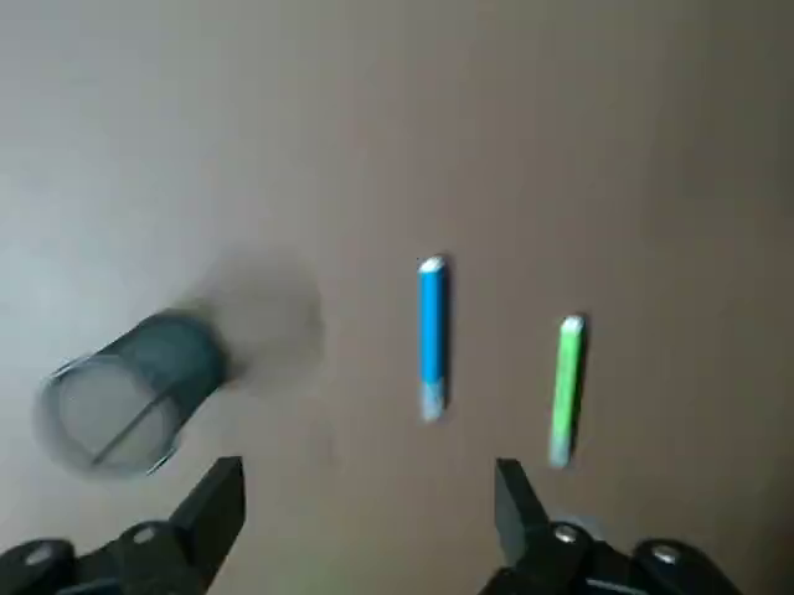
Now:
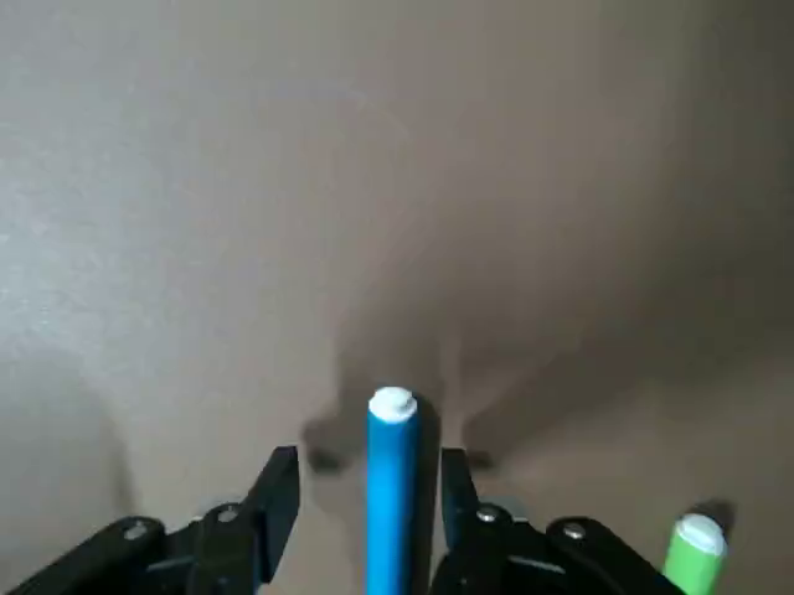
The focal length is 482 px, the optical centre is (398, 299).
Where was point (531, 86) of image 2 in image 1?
[467, 142]
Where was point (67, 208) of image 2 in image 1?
[287, 200]
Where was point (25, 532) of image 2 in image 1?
[259, 347]
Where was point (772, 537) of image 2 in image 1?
[602, 340]
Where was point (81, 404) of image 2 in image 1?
[286, 284]
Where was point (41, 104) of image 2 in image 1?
[280, 161]
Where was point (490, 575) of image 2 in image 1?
on the gripper
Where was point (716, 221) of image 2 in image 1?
[551, 191]
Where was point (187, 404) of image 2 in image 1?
[331, 282]
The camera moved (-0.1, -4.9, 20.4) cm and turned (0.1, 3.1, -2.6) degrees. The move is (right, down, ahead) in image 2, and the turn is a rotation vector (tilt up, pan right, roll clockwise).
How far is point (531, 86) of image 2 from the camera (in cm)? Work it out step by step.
Same point in image 1: (467, 142)
Lens distortion: small
Without the rotation = (467, 142) rotated by (-0.1, -3.1, 2.6) degrees = (448, 147)
Parallax in x = 448 - 531 = -83 px
Pixels from centre = 448 - 398 = 50 px
Depth = (focal length × move right - pixels from centre × move ahead) / parallax = (482 × (-0.1) - 50 × 20.4) / (-83) = (-48.2 - 1020) / (-83) = -1068.2 / (-83) = 12.9 cm
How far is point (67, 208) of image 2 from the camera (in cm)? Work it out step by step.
Same point in image 1: (287, 200)
Lens distortion: small
Without the rotation = (287, 200) rotated by (-0.1, -3.1, 2.6) degrees = (264, 194)
Parallax in x = 264 - 67 = 197 px
Pixels from centre = 264 - 398 = -134 px
Depth = (focal length × move right - pixels from centre × move ahead) / parallax = (482 × (-0.1) - (-134) × 20.4) / 197 = (-48.2 - (-2733.6)) / 197 = 2685.4 / 197 = 13.6 cm
